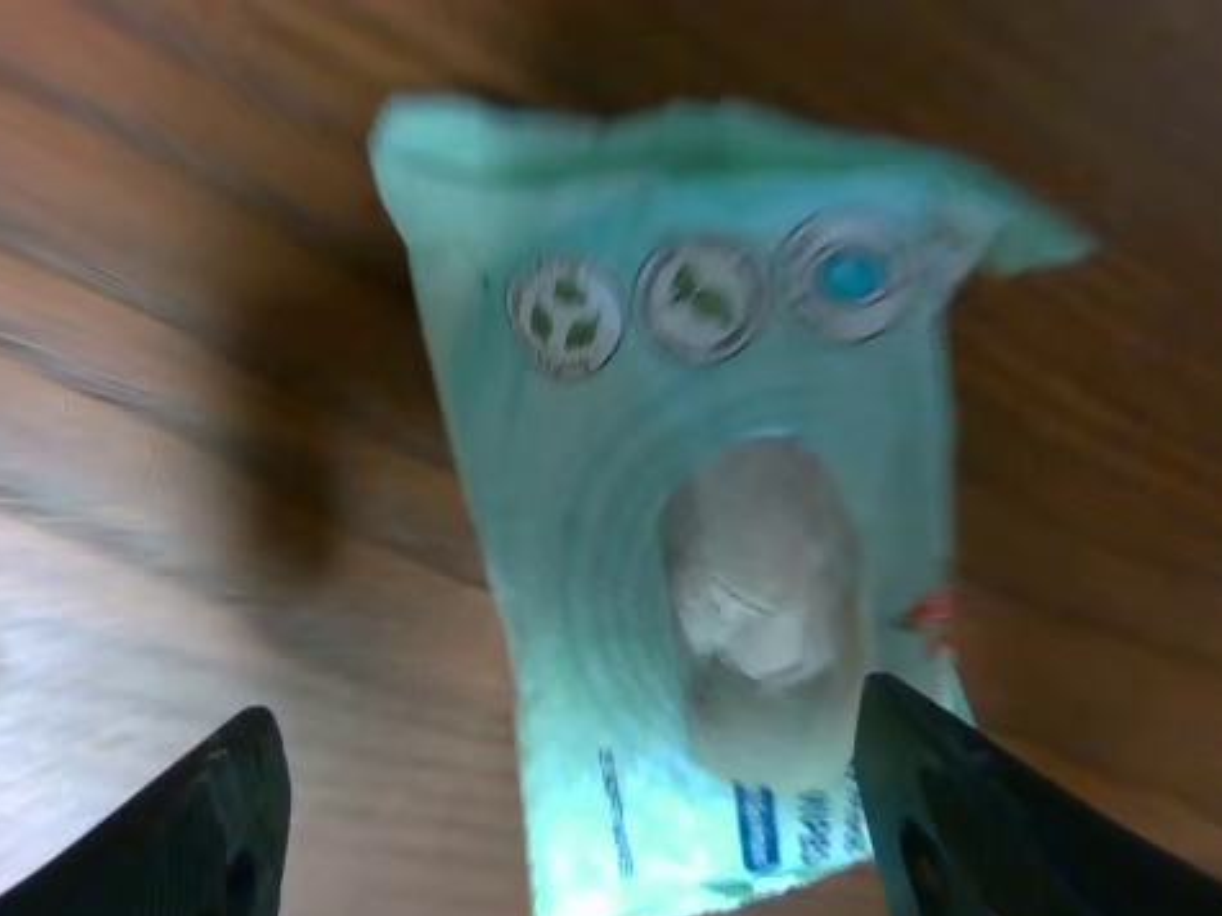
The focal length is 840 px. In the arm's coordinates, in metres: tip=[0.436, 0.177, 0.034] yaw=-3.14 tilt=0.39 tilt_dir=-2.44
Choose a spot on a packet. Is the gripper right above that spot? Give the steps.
Packet: pixel (690, 261)
Spot straight below the gripper: (475, 638)
Gap right in the picture ≈ 0.027 m
Gap up in the picture ≈ 0.057 m
Picture right, in the arm's axes = (cos(yaw), sin(yaw)) = (cos(-3.14), sin(-3.14)) = (-1.000, -0.002)
Picture up, in the arm's axes = (-sin(yaw), cos(yaw)) = (0.002, -1.000)
Move = gap right × picture right + gap up × picture up = 0.027 × (-1.000, -0.002) + 0.057 × (0.002, -1.000) = (-0.027, -0.057) m
New position = tip + move = (0.436, 0.177) + (-0.027, -0.057) = (0.409, 0.120) m
Distance to move = √((-0.027)² + (-0.057)²) = 0.063 m
Lined up (within 0.02 m)? 0.063 ≥ 0.02, so no
